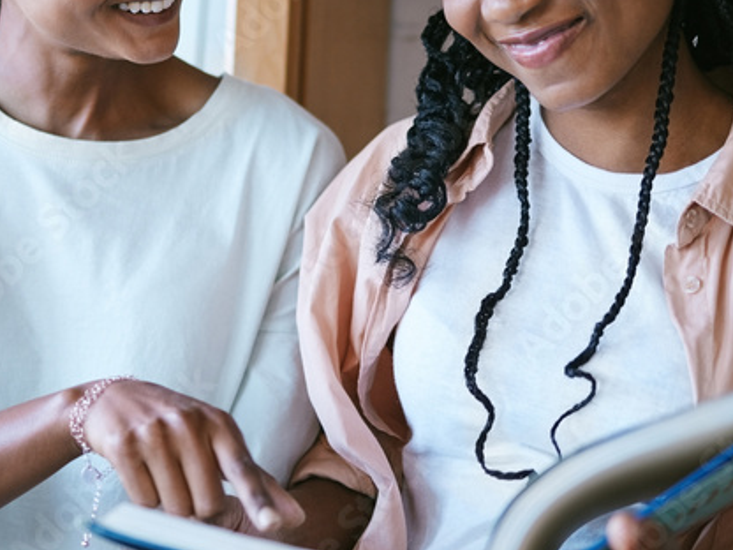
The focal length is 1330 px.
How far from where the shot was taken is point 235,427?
32.8 inches

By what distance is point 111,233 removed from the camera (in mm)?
1089

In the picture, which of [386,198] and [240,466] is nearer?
[240,466]

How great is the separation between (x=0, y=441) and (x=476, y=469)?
1.08 feet

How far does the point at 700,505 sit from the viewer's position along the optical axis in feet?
2.11

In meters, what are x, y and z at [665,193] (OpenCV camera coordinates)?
(0.20, -0.06, 0.92)

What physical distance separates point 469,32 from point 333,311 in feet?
0.76

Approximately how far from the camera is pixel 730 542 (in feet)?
2.88

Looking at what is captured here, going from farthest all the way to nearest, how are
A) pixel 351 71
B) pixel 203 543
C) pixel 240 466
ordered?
1. pixel 351 71
2. pixel 240 466
3. pixel 203 543

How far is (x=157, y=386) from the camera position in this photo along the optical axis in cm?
85

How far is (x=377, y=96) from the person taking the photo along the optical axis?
1586 millimetres

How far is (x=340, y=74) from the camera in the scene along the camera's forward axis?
1447mm

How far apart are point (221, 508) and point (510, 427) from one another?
21 centimetres

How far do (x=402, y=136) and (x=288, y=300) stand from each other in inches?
6.9

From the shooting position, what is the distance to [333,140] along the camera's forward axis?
45.6 inches

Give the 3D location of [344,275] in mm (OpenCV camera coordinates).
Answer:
(-17, 1, 1006)

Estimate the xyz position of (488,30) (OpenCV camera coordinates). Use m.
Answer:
(0.08, -0.16, 0.88)

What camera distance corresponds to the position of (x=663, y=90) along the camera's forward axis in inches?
36.5

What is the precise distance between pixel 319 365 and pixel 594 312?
0.66 ft

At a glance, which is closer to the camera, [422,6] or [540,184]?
[540,184]

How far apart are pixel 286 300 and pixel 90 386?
0.25 meters

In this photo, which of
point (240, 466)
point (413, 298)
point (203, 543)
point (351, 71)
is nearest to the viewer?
point (203, 543)
